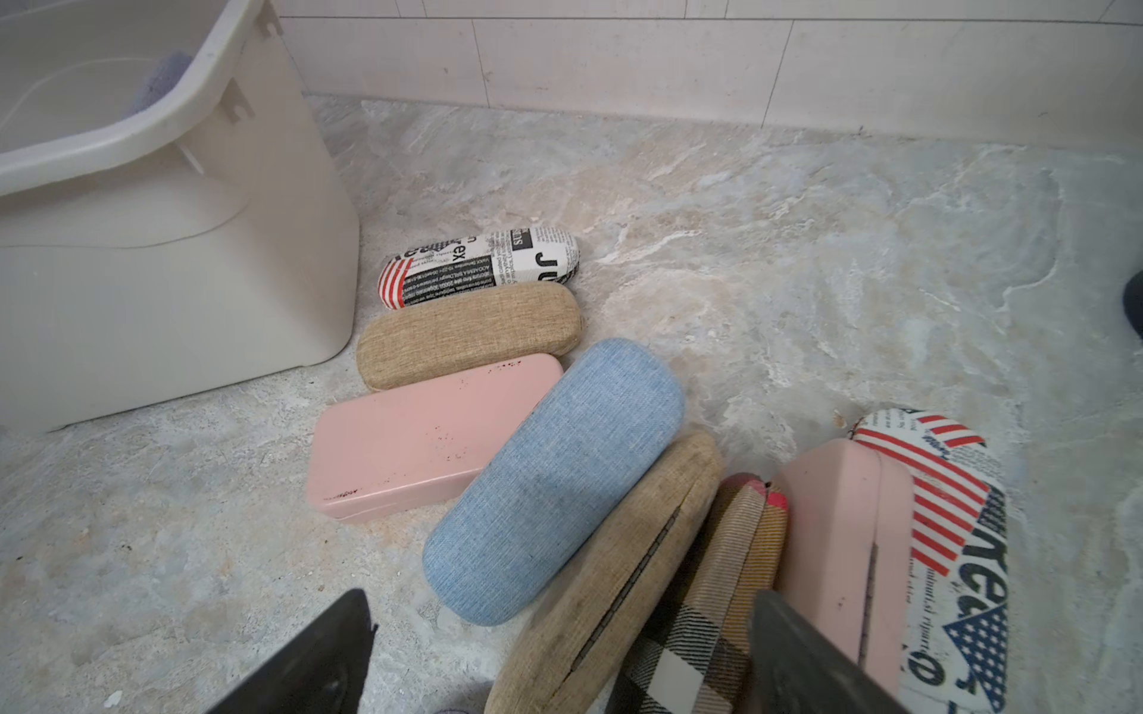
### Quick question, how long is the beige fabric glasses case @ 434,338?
15.9 centimeters.

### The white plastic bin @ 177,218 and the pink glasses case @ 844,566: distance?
33.3 centimeters.

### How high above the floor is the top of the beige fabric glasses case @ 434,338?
4.0 centimeters.

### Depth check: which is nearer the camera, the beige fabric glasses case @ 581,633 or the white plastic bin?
The beige fabric glasses case.

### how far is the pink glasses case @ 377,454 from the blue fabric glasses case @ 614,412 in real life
14.7 centimeters.

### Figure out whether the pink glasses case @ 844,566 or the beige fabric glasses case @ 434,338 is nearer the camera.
The pink glasses case.

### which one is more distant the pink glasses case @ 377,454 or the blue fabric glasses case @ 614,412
The pink glasses case.

